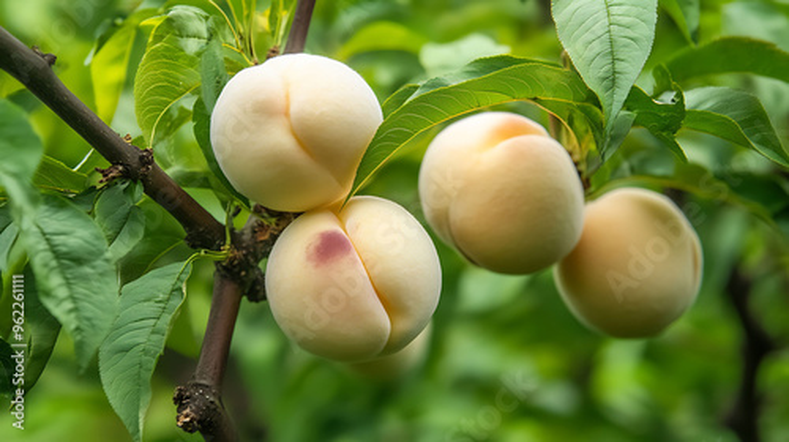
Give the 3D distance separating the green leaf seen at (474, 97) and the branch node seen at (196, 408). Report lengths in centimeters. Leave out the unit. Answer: 16.8
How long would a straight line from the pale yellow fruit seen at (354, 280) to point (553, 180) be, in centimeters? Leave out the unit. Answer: 11.7
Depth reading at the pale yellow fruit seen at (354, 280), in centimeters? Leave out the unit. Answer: 49.2
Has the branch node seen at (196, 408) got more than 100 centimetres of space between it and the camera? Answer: No.
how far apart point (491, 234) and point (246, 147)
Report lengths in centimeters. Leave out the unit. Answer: 13.0
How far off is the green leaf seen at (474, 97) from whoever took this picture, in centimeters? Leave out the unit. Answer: 49.5
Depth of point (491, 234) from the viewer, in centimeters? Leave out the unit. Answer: 56.4
